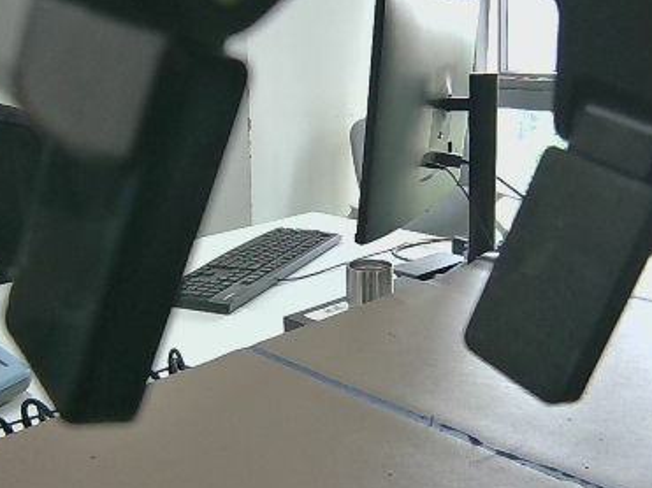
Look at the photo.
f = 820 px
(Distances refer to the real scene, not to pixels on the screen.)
Input: how far the point at (x=452, y=250) from the point at (x=519, y=360)
Output: 129.9 cm.
Input: how far the point at (x=480, y=446) from the point at (x=180, y=383)
Output: 27.1 cm.
Input: how far the point at (x=217, y=471) from the point at (x=368, y=199)
Output: 50.1 cm.
Input: Estimate how far from the lens the point at (x=519, y=360) is.
Output: 16.1 cm.
Input: More than 88 cm between the camera and the point at (x=452, y=250)?
Output: Yes.
